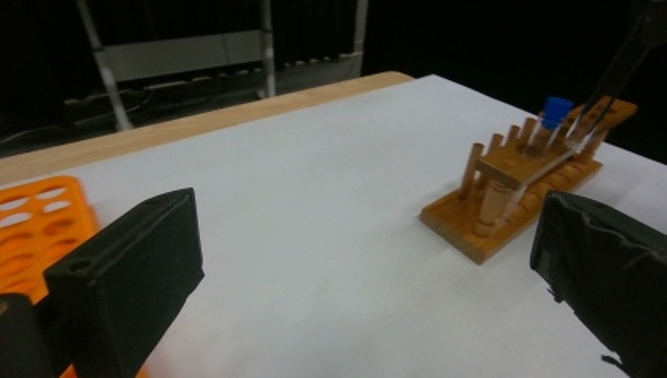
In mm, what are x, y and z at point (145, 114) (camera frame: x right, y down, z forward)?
(-985, -395, 1777)

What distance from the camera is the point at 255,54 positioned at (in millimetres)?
1796

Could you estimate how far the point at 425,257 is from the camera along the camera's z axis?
284 mm

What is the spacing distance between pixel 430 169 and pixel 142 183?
1.005 feet

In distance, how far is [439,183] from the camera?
37.0cm

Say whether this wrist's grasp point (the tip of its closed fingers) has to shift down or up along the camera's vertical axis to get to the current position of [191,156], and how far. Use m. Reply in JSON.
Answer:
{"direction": "up", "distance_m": 0.044}

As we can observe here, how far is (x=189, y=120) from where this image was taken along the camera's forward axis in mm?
492

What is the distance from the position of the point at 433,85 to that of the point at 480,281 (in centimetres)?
42.2

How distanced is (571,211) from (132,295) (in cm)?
9.1

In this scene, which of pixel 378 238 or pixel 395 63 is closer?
pixel 378 238

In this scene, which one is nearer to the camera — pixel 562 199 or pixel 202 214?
pixel 562 199

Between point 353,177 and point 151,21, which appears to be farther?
point 151,21

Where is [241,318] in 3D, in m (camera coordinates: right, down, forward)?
(-0.063, 0.087, 0.231)

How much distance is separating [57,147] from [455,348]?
487mm

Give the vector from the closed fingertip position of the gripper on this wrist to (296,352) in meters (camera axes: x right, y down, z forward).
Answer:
(-0.033, 0.095, 0.102)

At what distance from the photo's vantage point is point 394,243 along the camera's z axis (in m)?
0.295

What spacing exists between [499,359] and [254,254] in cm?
19.0

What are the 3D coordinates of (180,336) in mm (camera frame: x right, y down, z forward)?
(-99, 94, 218)

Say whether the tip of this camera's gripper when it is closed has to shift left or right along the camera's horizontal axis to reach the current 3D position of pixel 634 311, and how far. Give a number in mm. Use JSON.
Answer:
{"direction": "right", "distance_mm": 44}

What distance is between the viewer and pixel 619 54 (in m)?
0.215

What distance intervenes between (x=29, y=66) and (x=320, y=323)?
5.341 ft

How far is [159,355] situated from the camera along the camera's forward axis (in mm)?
208

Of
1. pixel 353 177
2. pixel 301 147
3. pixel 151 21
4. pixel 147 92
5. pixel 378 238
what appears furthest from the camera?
pixel 147 92

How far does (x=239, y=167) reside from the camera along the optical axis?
37.1 cm

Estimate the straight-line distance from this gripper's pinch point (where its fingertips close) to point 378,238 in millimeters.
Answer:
191

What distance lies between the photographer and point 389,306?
24.5cm

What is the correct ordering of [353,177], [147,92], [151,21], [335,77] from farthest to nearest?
[335,77]
[147,92]
[151,21]
[353,177]
